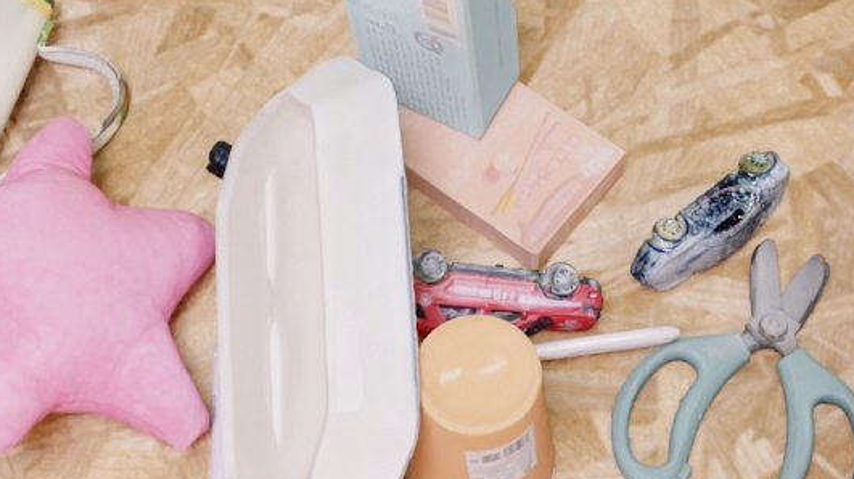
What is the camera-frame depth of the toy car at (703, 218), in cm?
79.9
